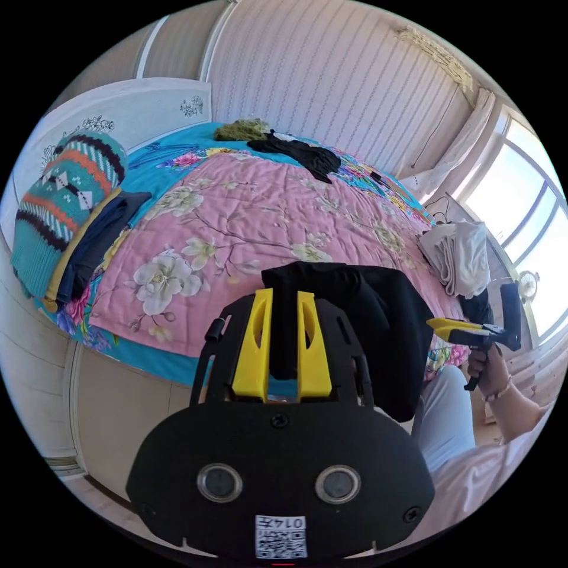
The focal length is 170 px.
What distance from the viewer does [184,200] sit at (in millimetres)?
415

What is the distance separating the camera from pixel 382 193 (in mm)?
972

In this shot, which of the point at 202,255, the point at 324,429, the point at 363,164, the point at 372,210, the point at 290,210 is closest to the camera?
the point at 324,429

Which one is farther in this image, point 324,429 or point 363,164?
point 363,164

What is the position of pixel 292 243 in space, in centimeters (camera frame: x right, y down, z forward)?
(1.9, -11.9, 41.4)

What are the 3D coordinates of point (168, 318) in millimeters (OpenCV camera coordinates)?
(-209, 50, 254)

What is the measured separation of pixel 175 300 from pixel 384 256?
0.638m

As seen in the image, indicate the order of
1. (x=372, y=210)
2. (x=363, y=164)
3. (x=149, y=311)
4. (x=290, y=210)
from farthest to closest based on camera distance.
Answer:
1. (x=363, y=164)
2. (x=372, y=210)
3. (x=290, y=210)
4. (x=149, y=311)

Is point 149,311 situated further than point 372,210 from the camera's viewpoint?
No

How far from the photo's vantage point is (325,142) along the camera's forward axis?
1491 millimetres

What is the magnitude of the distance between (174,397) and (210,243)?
84.1 cm

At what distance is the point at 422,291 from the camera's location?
0.497 metres

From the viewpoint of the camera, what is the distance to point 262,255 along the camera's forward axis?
37.1cm

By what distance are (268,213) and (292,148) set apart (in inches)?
33.55

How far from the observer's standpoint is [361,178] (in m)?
1.032

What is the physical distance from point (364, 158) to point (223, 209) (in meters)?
2.225

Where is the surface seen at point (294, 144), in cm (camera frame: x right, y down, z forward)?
(7.4, -108.5, 96.2)

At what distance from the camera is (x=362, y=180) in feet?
3.349

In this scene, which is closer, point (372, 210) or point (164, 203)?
point (164, 203)

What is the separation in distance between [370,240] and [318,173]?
51.7 cm

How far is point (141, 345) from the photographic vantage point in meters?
0.237

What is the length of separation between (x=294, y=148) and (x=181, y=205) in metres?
0.952

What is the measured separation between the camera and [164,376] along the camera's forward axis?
0.862 ft
